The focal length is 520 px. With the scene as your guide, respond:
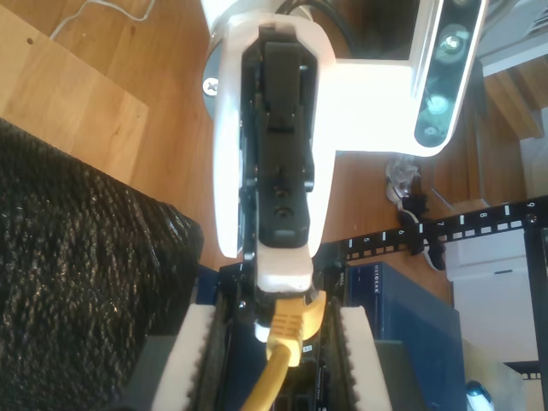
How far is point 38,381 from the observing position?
47.9 centimetres

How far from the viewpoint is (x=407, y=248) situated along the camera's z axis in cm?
57.7

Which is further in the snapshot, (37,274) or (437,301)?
(437,301)

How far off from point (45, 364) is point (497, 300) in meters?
2.904

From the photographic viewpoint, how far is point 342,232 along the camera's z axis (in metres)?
2.483

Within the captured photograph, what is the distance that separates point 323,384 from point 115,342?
8.65 inches

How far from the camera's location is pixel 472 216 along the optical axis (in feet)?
1.759

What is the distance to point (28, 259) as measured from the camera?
0.487 meters

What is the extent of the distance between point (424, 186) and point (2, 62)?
269.9 centimetres

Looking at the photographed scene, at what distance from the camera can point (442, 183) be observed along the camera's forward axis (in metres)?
3.084

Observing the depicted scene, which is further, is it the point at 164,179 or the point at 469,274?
the point at 469,274

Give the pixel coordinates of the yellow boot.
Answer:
(287, 329)

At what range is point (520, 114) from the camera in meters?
3.919

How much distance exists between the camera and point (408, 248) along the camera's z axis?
0.577m

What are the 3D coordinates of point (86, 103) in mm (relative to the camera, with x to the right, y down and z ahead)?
(-255, -131, 689)

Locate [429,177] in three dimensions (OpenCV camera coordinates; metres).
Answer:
(0.868, -0.149, 3.047)

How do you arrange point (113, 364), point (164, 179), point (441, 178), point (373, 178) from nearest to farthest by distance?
1. point (113, 364)
2. point (164, 179)
3. point (373, 178)
4. point (441, 178)

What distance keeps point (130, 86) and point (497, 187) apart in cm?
262.9
